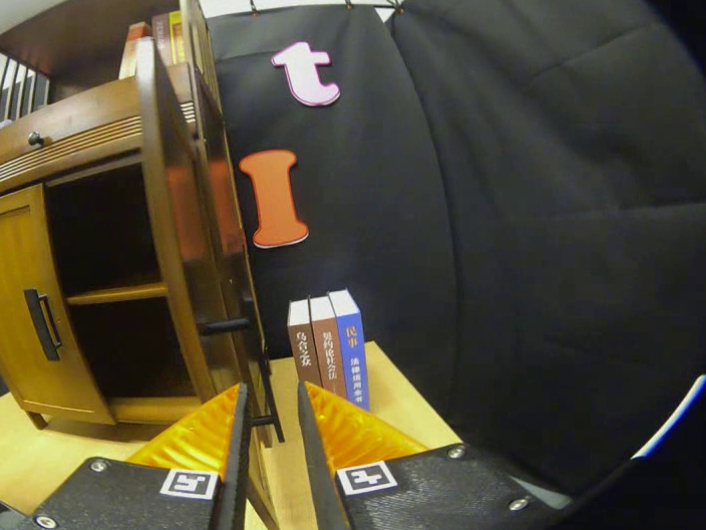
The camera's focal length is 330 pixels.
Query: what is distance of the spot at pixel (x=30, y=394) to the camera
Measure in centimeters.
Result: 36.5
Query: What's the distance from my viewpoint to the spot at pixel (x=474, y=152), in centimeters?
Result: 90.6
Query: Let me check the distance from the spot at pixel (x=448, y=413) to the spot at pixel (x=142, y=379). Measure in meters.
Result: 1.098
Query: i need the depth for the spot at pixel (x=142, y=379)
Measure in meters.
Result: 0.612
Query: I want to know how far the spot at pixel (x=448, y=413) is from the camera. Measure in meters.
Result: 1.137
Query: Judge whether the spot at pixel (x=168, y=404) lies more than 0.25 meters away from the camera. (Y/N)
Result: Y.
